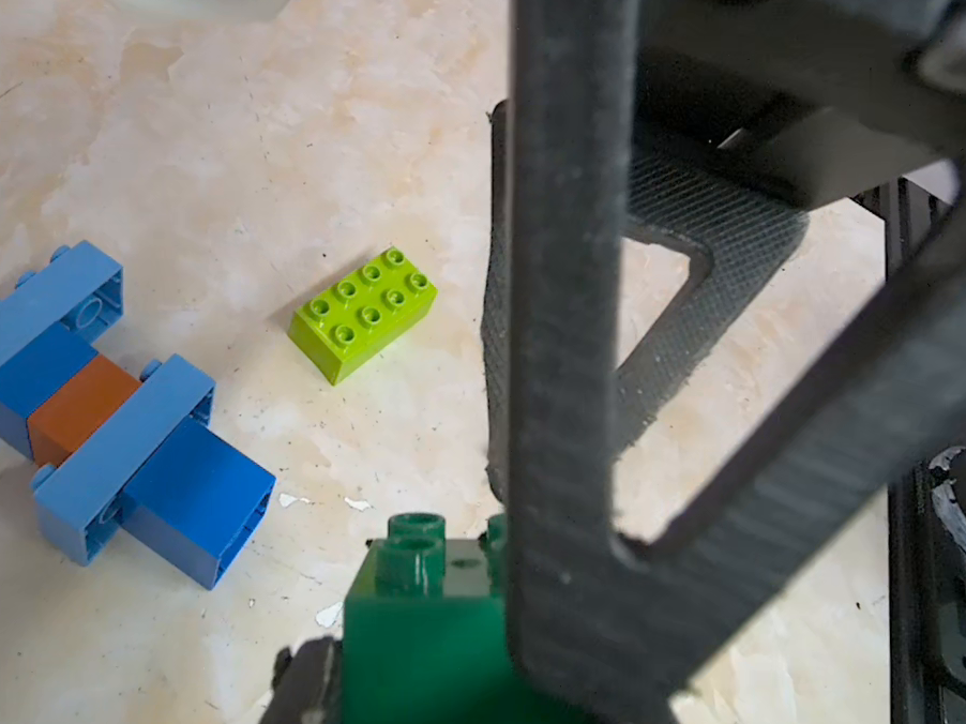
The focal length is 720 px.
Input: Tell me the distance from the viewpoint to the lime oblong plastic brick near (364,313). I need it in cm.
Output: About 31.9 centimeters.
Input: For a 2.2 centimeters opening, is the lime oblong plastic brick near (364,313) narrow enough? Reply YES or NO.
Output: NO.
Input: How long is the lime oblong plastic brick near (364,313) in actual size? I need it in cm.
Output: About 6.6 centimeters.
